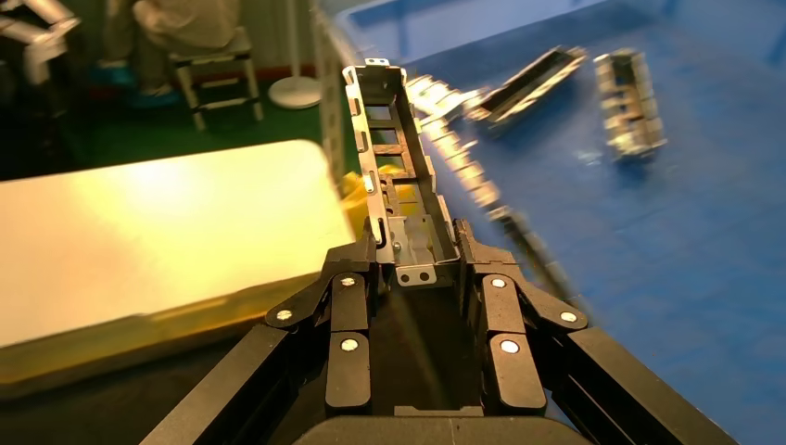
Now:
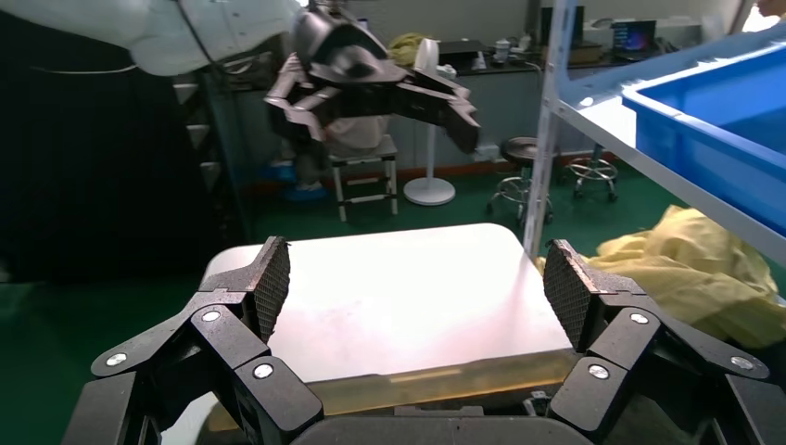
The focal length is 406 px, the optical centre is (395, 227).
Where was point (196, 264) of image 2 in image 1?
hidden
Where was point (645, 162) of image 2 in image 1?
hidden
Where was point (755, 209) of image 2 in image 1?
hidden
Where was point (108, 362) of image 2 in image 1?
on the gripper
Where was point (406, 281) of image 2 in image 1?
[198, 210]
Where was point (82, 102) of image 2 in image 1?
out of view
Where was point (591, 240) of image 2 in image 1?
hidden
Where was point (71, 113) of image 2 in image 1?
out of view
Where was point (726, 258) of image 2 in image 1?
hidden
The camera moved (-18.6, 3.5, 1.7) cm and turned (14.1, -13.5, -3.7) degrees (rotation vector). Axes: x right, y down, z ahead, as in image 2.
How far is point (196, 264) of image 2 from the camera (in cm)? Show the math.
Match in image 1: hidden, so can't triangulate
Depth by eye ≈ 218.0 cm
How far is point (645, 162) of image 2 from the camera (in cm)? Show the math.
Match in image 1: hidden, so can't triangulate
Depth by eye ≈ 42.8 cm
